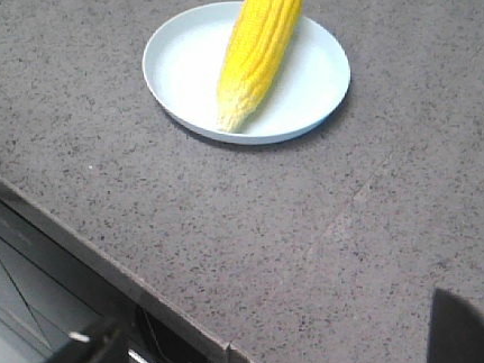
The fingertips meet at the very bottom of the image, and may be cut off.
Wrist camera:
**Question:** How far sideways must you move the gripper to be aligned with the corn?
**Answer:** Left by 0.008 metres.

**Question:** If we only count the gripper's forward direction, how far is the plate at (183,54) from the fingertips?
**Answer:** 0.431 metres.

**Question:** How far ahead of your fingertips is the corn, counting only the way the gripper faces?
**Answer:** 0.407 metres.

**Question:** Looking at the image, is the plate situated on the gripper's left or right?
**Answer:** Left.

